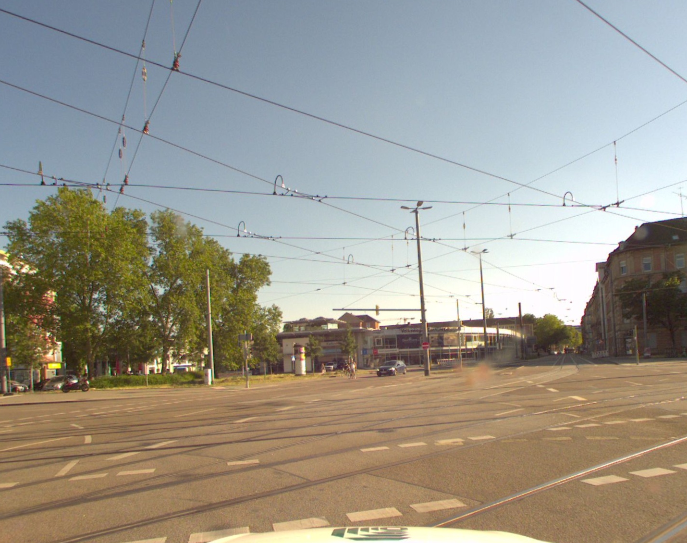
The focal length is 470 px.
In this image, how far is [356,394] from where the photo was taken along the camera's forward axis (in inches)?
826

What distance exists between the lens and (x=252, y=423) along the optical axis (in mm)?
12249

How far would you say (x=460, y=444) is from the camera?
7557 millimetres

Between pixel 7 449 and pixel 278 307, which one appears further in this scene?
pixel 278 307

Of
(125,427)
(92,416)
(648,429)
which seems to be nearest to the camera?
(648,429)

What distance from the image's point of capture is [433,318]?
3719 cm

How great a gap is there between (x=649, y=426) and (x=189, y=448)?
886cm

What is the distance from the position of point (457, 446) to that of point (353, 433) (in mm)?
2678

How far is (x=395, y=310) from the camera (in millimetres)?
38717

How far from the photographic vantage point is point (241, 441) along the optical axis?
9.27 m

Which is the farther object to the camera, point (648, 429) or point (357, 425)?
point (357, 425)

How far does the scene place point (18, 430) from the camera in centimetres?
1388

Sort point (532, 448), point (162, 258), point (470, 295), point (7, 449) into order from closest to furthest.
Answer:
point (532, 448)
point (7, 449)
point (470, 295)
point (162, 258)

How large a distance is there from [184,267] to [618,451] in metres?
49.2

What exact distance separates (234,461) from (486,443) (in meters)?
4.23

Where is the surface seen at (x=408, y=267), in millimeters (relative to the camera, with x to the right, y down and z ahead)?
(2862, -94, 20262)

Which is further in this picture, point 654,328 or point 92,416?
point 654,328

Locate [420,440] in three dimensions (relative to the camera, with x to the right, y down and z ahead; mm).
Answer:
(1439, 3089, 8224)

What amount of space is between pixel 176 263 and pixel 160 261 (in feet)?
5.18

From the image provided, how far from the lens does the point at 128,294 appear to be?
4735cm

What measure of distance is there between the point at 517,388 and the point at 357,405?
8080 millimetres

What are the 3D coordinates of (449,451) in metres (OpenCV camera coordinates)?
(1.73, 2.85, 7.10)

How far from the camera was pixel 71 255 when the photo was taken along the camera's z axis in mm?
46522
